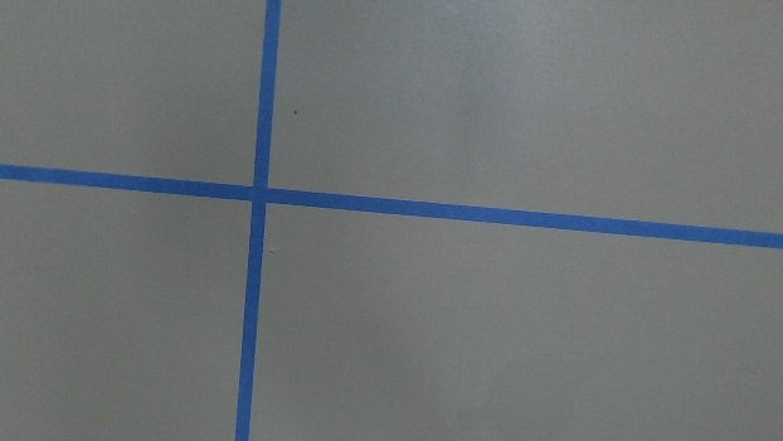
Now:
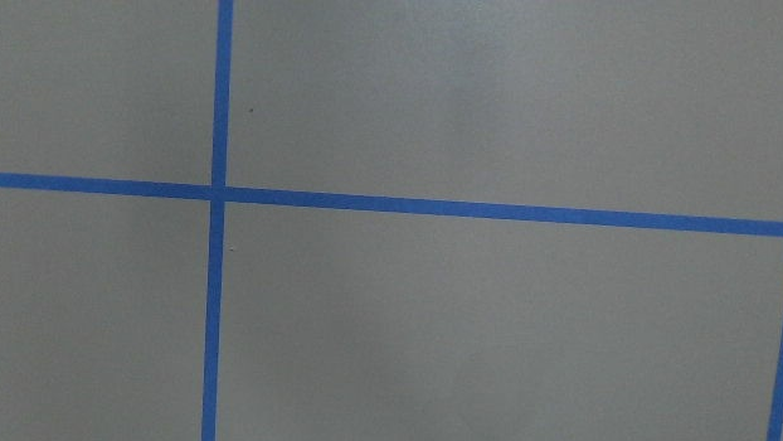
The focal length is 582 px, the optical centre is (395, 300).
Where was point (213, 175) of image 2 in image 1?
[255, 176]
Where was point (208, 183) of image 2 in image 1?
[250, 184]
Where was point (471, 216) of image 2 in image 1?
[513, 224]
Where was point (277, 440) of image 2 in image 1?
out of view
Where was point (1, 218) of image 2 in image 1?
[42, 214]
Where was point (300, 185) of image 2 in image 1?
[342, 189]
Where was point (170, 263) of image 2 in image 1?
[210, 264]
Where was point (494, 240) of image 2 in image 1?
[535, 248]
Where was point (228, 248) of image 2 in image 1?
[268, 250]
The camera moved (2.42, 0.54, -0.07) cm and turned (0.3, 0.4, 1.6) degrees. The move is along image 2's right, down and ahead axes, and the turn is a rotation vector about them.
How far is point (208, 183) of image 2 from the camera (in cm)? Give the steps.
In image 1: (250, 184)
Lens distortion: small
With the camera's turn undone = (250, 184) rotated by (-0.3, -0.4, -1.6) degrees = (243, 191)
Shift in x = 243 - 208 = 35 px
Pixels from centre = 243 - 395 = -152 px
Depth = (focal length * move right - pixels from centre * move ahead) / shift = (582 * 2.42 - (-152) * (-0.07)) / 35 = (1408.44 - 10.64) / 35 = 1397.8 / 35 = 39.9 cm
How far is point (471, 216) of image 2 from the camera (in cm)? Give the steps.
In image 1: (513, 224)
Lens distortion: small
With the camera's turn undone = (513, 224) rotated by (-0.3, -0.4, -1.6) degrees = (507, 224)
Shift in x = 507 - 471 = 36 px
Pixels from centre = 507 - 395 = 112 px
Depth = (focal length * move right - pixels from centre * move ahead) / shift = (582 * 2.42 - 112 * (-0.07)) / 36 = (1408.44 - (-7.84)) / 36 = 1416.28 / 36 = 39.3 cm
